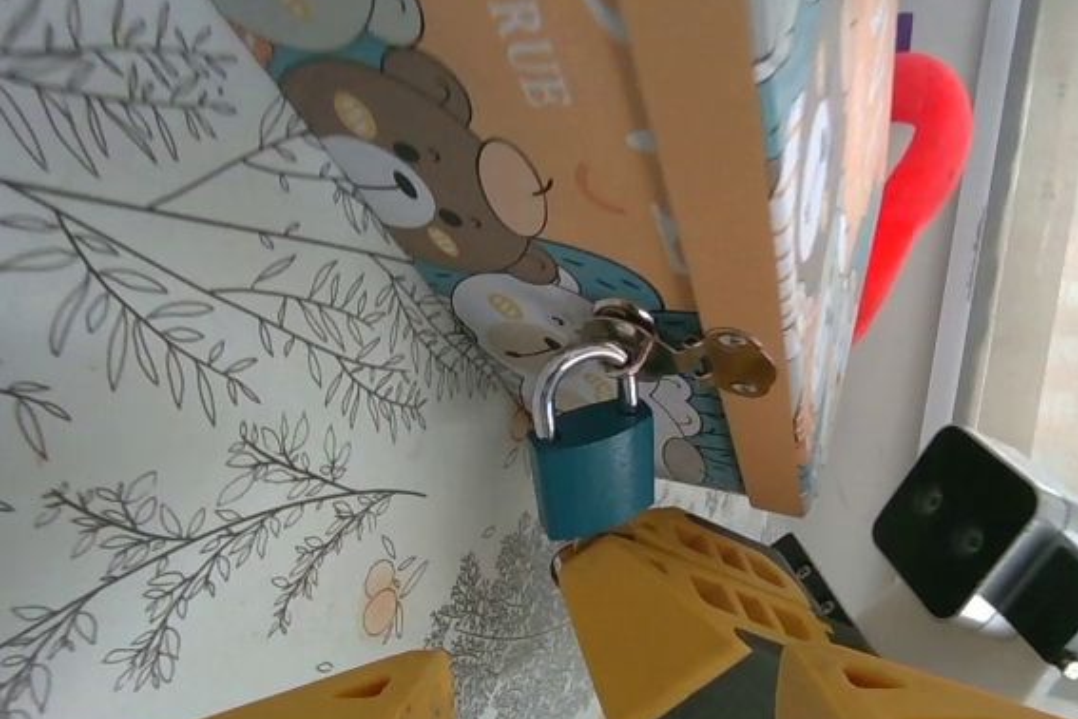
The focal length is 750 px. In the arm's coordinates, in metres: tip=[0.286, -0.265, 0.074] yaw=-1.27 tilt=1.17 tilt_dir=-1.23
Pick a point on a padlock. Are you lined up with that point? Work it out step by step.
Padlock: at (594, 451)
Where the gripper would land if lowered vertically: (237, 569)
Error right in the image: about 0.049 m
Error up in the image: about 0.005 m
Image right, in the arm's axes = (cos(yaw), sin(yaw)) = (cos(-1.27), sin(-1.27)) = (0.296, -0.955)
Image up, in the arm's axes = (-sin(yaw), cos(yaw)) = (0.955, 0.296)
Move = error right * image right + error up * image up = 0.049 * (0.296, -0.955) + 0.005 * (0.955, 0.296) = (0.019, -0.045) m
Goal = tip + move = (0.286, -0.265) + (0.019, -0.045) = (0.305, -0.310) m
Distance to move = sqrt(0.019^2 + (-0.045)^2) = 0.049 m
Lined up (within 0.02 m)? 0.049 >= 0.02, so no
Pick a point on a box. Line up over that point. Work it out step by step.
Box: at (577, 126)
Where the gripper would land if lowered vertically: (237, 569)
Error right in the image: about 0.028 m
Error up in the image: about 0.064 m
Image right, in the arm's axes = (cos(yaw), sin(yaw)) = (cos(-1.27), sin(-1.27)) = (0.296, -0.955)
Image up, in the arm's axes = (-sin(yaw), cos(yaw)) = (0.955, 0.296)
Move = error right * image right + error up * image up = 0.028 * (0.296, -0.955) + 0.064 * (0.955, 0.296) = (0.069, -0.008) m
Goal = tip + move = (0.286, -0.265) + (0.069, -0.008) = (0.355, -0.273) m
Distance to move = sqrt(0.069^2 + (-0.008)^2) = 0.069 m
Lined up before the move (within 0.02 m)? 0.069 >= 0.02, so no
